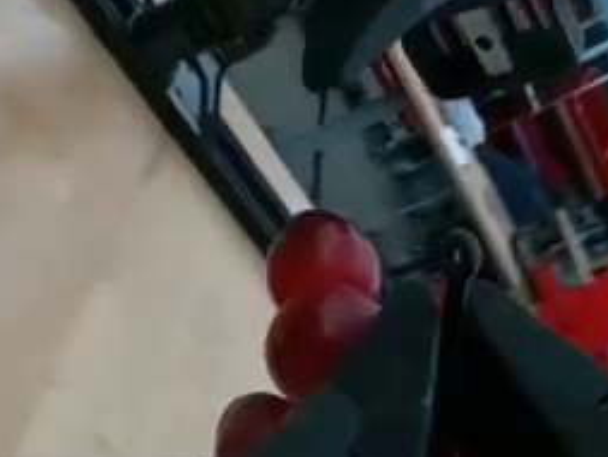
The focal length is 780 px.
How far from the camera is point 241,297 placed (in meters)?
0.69

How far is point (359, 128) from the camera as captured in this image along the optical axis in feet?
10.09

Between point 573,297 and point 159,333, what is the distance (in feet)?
9.16

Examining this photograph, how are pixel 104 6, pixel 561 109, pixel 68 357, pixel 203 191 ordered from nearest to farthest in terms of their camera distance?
pixel 68 357, pixel 104 6, pixel 203 191, pixel 561 109

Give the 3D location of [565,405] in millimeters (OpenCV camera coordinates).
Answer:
(23, 16, 68)

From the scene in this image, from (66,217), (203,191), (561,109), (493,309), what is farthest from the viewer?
(561,109)

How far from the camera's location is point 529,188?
3.47 metres

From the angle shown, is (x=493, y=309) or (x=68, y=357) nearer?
(x=493, y=309)

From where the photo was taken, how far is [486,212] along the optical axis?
296.7cm

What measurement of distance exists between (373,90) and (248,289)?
3.67m

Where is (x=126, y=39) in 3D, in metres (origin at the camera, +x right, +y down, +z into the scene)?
(-0.147, -0.158, 0.650)

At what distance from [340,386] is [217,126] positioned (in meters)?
0.67

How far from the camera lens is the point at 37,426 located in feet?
1.41

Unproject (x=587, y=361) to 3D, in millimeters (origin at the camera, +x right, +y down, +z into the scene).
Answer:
(29, 13, 77)

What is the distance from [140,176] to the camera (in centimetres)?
62.3

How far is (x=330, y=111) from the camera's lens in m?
4.11

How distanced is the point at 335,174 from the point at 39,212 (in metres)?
3.32

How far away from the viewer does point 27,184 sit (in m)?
0.50

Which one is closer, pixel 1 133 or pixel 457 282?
pixel 457 282

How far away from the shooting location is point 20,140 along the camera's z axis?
1.669 feet

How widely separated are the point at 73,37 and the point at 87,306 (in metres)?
0.23

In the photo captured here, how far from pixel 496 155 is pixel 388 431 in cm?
345.8
